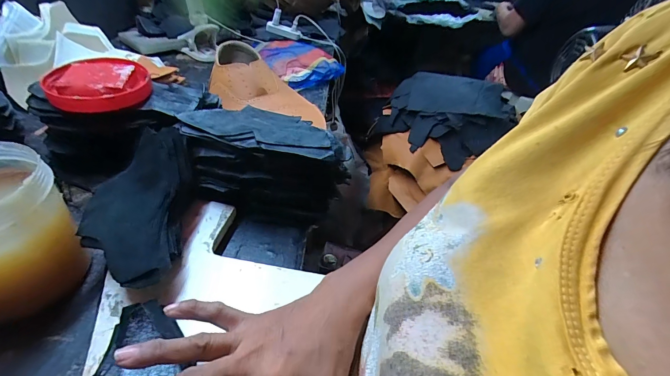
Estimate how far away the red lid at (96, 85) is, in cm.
43.0
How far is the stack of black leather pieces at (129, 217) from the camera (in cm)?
33.9
